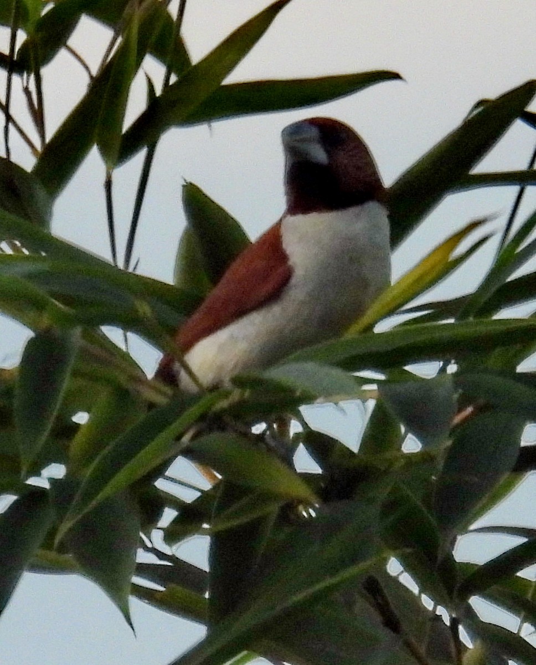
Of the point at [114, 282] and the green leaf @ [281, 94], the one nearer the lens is the point at [114, 282].
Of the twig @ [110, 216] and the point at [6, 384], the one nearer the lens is the point at [6, 384].
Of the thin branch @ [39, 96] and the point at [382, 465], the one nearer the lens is the point at [382, 465].
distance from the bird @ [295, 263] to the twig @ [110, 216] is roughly 56 mm
